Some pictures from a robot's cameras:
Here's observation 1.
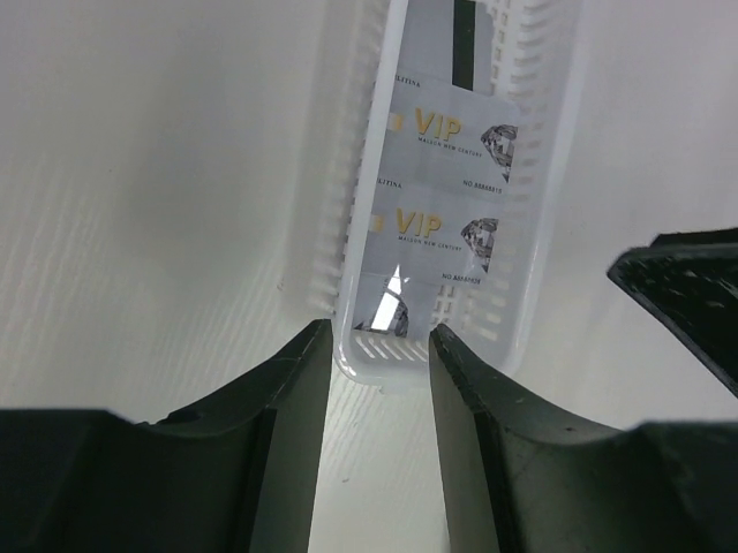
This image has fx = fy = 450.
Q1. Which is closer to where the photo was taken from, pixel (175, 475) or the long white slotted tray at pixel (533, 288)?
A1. Pixel (175, 475), I think.

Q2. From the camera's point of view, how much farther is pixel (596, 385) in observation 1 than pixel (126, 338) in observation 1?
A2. About 11.1 cm further away.

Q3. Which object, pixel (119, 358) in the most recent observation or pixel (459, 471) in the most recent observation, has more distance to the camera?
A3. The more distant is pixel (119, 358) in the most recent observation.

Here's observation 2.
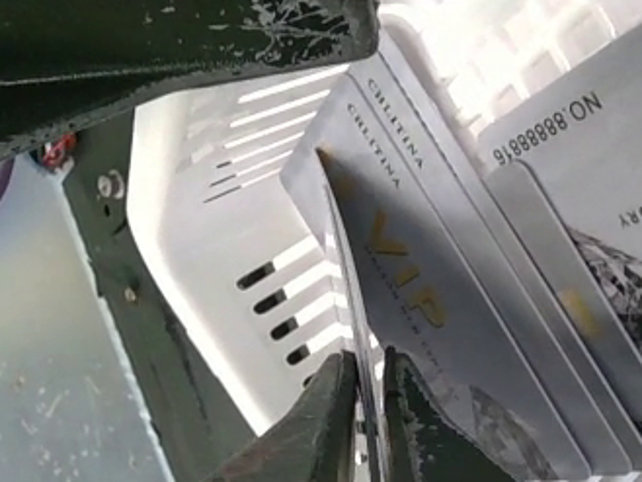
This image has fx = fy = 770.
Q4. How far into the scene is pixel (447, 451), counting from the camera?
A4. Around 9.3 cm.

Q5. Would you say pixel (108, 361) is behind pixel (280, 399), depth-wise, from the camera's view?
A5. Yes.

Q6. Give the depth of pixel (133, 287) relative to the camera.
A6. Its depth is about 37.1 cm.

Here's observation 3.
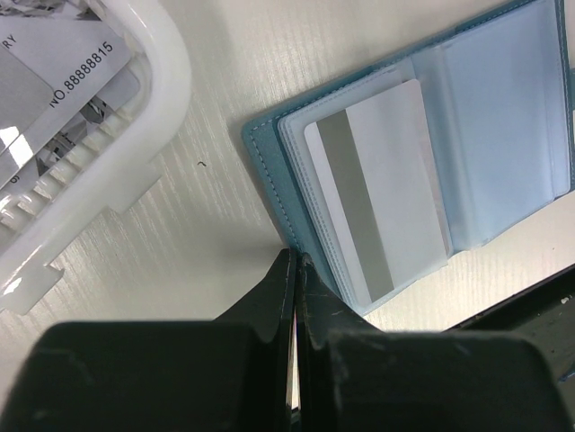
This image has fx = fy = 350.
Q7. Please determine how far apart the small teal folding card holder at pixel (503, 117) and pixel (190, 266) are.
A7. Looks like 15.3 cm.

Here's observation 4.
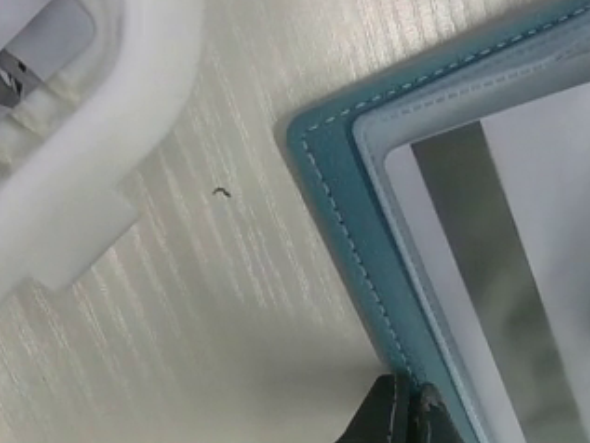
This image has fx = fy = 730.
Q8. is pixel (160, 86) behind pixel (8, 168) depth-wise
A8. No.

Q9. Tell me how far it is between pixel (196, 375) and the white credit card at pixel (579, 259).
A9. 7.8 cm or so.

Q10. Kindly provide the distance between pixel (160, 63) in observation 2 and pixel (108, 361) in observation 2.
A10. roughly 34.3 cm

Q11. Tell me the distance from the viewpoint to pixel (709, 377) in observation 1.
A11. 36.0 cm from the camera.

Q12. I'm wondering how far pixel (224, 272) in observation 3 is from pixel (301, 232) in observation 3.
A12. Estimated: 3.6 cm.

